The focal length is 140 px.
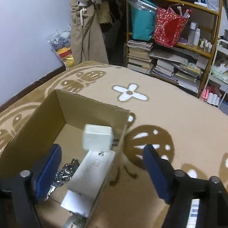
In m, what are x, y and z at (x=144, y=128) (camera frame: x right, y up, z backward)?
(0.070, -0.033, -0.307)

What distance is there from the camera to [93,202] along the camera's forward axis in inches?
7.16

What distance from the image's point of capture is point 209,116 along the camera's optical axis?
336 mm

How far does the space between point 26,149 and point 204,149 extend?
371mm

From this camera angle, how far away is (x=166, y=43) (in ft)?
2.529

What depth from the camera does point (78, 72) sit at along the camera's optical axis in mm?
515

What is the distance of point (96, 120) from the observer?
0.252 metres

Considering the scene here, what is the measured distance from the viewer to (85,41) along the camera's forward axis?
976 mm

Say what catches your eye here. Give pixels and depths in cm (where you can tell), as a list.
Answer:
- wooden bookshelf (210, 30)
- white charger (97, 139): 22.7 cm
- clear bag (64, 48)
- teal bag (142, 21): 75.8 cm
- lilac wall (3, 19): 55.5 cm
- red patterned bag (168, 26): 67.1 cm

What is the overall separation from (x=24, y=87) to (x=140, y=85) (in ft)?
3.530

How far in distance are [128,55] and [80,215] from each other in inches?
43.42

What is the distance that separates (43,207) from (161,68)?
110.1 cm

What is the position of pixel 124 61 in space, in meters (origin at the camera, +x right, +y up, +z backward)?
(0.095, 0.463, -1.141)

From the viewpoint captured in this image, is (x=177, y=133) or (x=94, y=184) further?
(x=177, y=133)

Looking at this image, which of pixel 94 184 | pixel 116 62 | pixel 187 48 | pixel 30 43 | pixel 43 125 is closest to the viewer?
pixel 94 184

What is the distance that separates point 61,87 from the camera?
0.440 m

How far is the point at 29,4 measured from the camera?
64.6 centimetres

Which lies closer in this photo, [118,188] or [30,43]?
[118,188]
